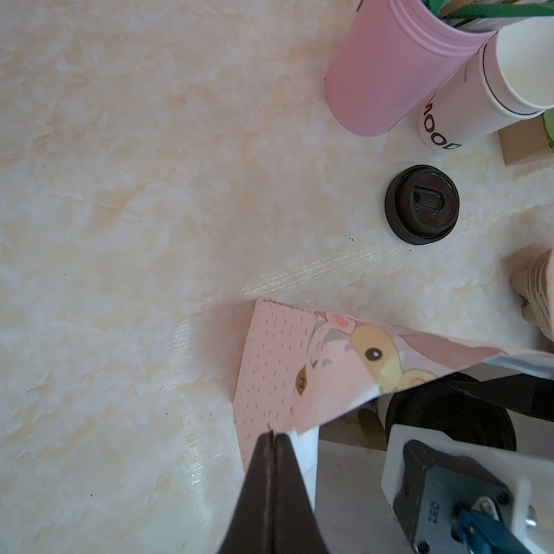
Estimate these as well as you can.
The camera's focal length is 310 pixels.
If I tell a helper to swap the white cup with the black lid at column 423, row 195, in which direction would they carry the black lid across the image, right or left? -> Right.
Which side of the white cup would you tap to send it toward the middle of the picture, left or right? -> Right.
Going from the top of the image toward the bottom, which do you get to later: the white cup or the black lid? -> The black lid.
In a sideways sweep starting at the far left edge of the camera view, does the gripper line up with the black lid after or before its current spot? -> After.
